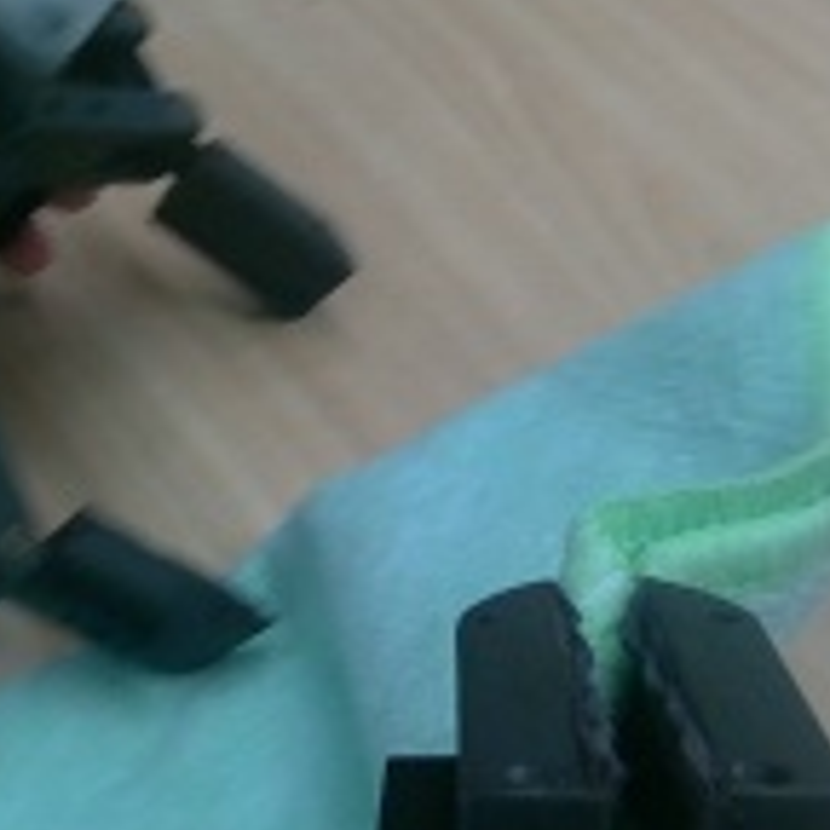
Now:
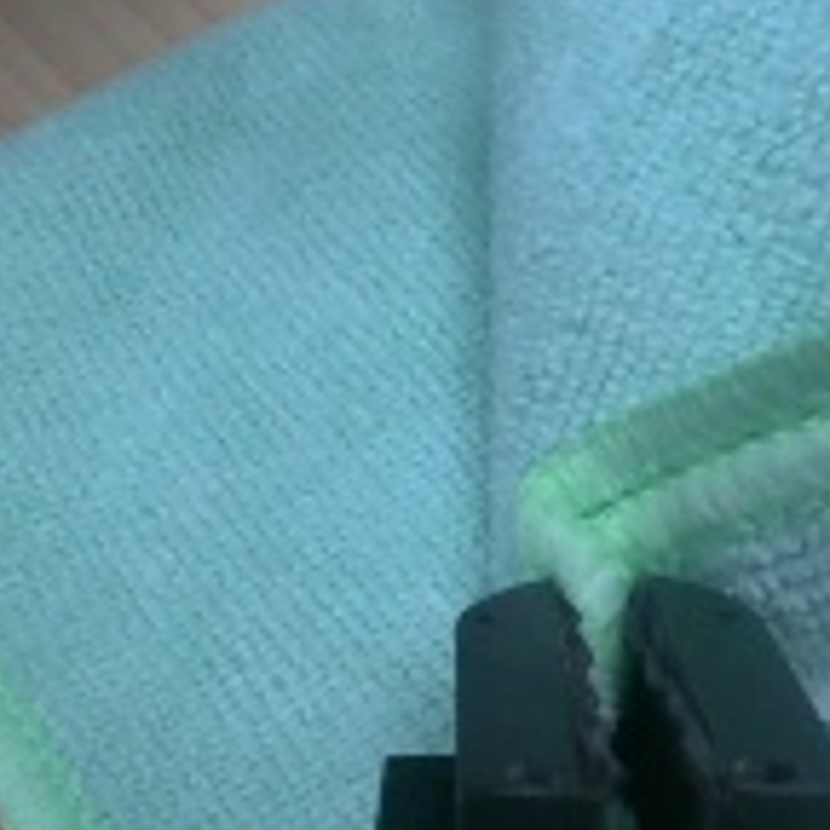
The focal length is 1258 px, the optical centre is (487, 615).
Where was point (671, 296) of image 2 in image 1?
hidden
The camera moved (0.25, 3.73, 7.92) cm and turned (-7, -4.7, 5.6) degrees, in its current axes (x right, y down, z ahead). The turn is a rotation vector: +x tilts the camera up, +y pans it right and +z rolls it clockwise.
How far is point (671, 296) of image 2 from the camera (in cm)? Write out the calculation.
Same point in image 1: hidden, so can't triangulate
Depth by eye ~ 10.1 cm
